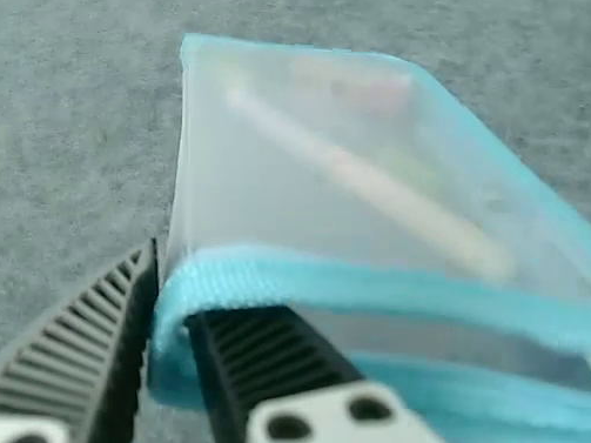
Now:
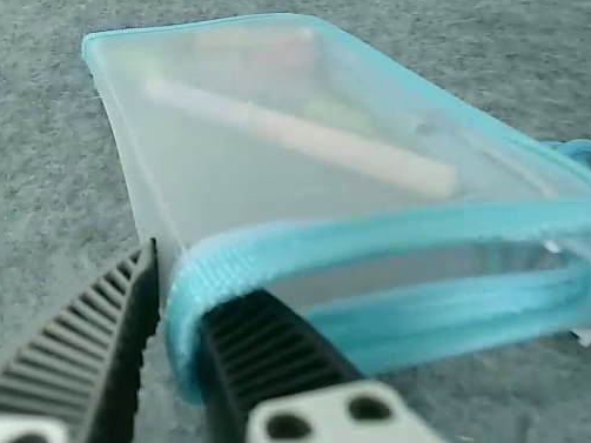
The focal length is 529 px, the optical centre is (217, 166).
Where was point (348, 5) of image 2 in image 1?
[463, 38]
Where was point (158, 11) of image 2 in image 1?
[267, 24]
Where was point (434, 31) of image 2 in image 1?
[554, 76]
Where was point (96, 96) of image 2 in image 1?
hidden
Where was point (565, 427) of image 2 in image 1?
out of view
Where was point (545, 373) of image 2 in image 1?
out of view
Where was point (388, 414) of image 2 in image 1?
on the gripper
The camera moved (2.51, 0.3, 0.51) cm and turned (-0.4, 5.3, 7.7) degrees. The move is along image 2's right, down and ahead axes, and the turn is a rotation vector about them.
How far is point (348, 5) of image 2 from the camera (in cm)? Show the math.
In image 1: (463, 38)
Lens distortion: small
Corrected for the turn = (463, 38) rotated by (0.4, -5.3, -7.7) degrees = (388, 11)
Shift in x = 388 - 348 = 40 px
Pixels from centre = 388 - 217 = 171 px
Depth = (focal length * move right - pixels from centre * move ahead) / shift = (529 * 2.51 - 171 * 0.51) / 40 = (1327.79 - 87.21) / 40 = 1240.58 / 40 = 31.0 cm
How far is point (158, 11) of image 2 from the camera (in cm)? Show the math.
In image 1: (267, 24)
Lens distortion: small
Corrected for the turn = (267, 24) rotated by (0.4, -5.3, -7.7) degrees = (198, 18)
Shift in x = 198 - 158 = 40 px
Pixels from centre = 198 - 217 = -19 px
Depth = (focal length * move right - pixels from centre * move ahead) / shift = (529 * 2.51 - (-19) * 0.51) / 40 = (1327.79 - (-9.69)) / 40 = 1337.48 / 40 = 33.4 cm
